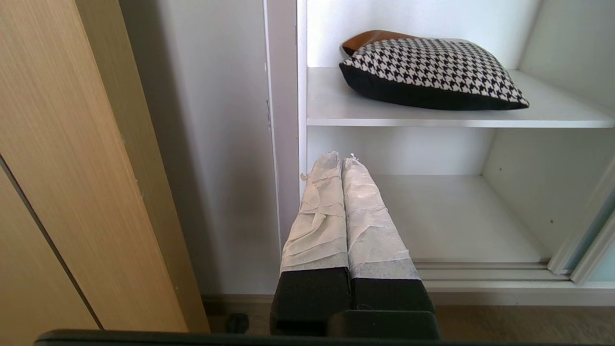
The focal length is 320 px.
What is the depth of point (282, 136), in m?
0.601
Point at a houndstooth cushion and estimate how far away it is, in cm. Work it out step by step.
Pixel: (436, 73)
Endpoints: (341, 69), (510, 77)
Span in the image = sqrt((510 - 341)**2 + (77 - 69)**2) = 169 px
Real span ~ 38.3 cm
Distance from the camera = focal length * real span / span in the image = 320 * 38.3 / 169 = 72.5 cm
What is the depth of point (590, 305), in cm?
89.4
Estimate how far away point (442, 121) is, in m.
0.710
